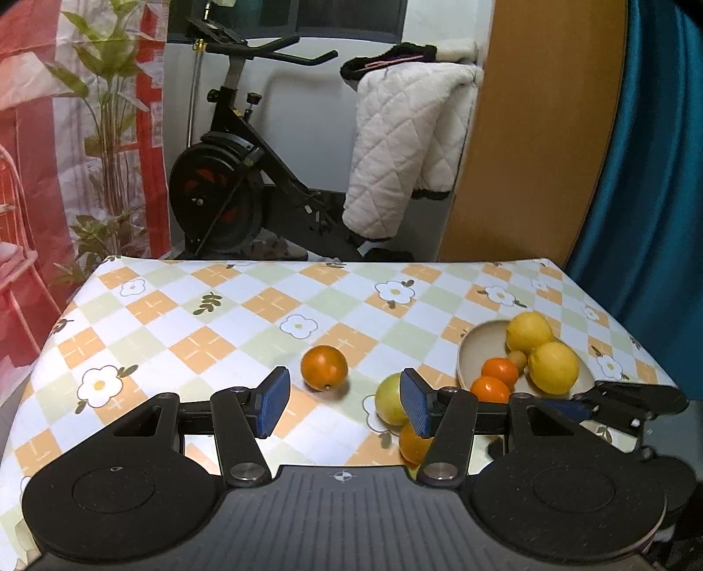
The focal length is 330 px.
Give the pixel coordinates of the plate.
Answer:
(476,347)

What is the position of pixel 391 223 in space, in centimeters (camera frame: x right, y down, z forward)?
(12.8, -19.7, 86.2)

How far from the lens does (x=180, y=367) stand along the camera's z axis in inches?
11.82

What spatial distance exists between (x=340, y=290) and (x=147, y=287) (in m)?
0.270

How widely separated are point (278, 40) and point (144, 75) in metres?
0.390

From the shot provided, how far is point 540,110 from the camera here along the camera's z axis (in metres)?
0.497

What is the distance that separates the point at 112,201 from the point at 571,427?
0.999 meters

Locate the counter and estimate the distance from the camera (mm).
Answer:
[184, 334], 337 mm

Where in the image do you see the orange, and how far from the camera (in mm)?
(324, 368), 286 mm

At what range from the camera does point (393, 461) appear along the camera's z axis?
0.250m

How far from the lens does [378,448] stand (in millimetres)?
260

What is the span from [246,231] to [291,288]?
0.870 meters

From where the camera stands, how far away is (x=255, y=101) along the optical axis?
943 mm

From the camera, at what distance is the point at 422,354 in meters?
0.363

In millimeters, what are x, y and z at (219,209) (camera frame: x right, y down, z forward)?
(-472, -336, 1163)

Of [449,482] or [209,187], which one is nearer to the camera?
[449,482]

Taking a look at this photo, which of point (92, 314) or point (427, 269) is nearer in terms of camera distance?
point (92, 314)

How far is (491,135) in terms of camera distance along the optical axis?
0.564 metres

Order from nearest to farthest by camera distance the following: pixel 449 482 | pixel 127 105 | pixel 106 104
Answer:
pixel 449 482
pixel 106 104
pixel 127 105

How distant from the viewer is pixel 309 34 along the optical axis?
1.081 m
